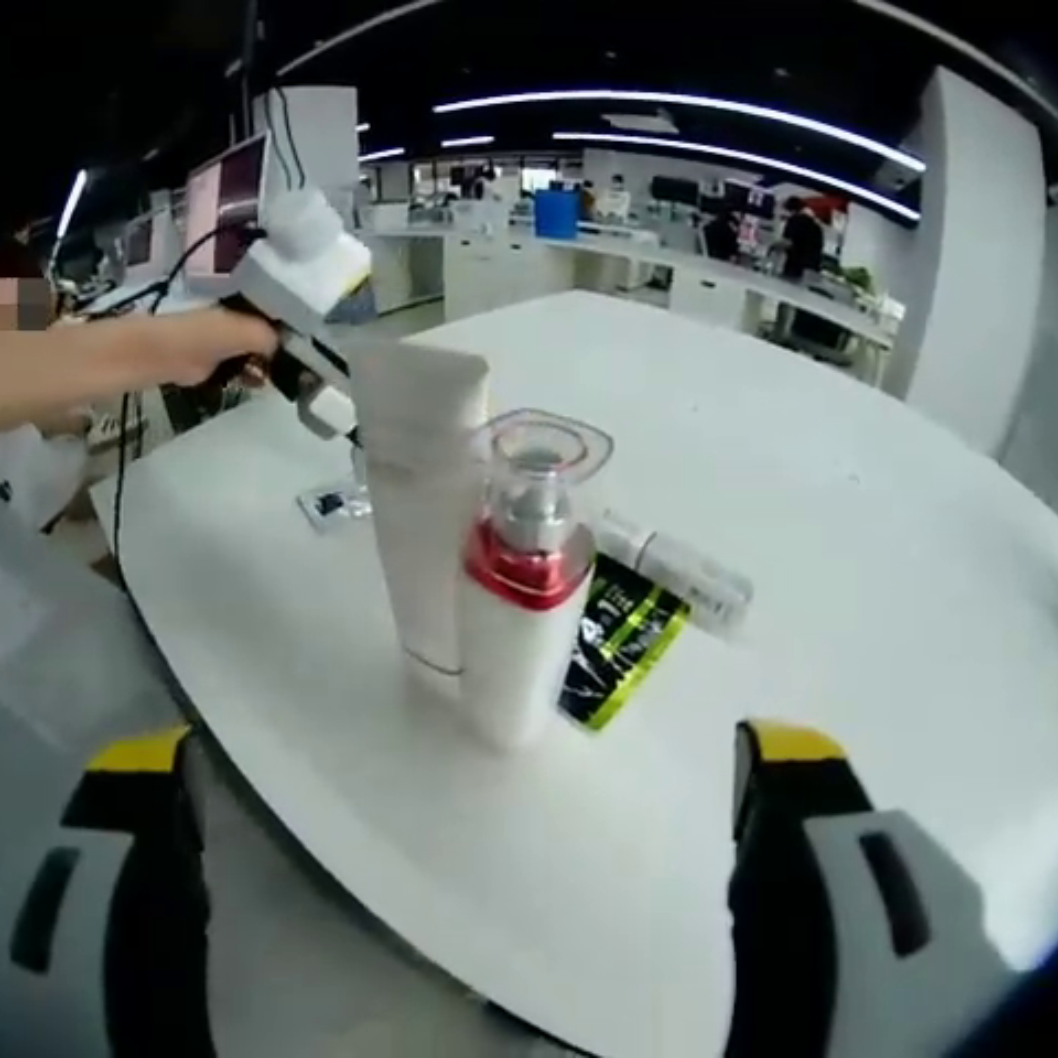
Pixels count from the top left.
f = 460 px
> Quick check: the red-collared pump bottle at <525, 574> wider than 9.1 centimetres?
no
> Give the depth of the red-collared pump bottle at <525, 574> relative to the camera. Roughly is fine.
14 centimetres
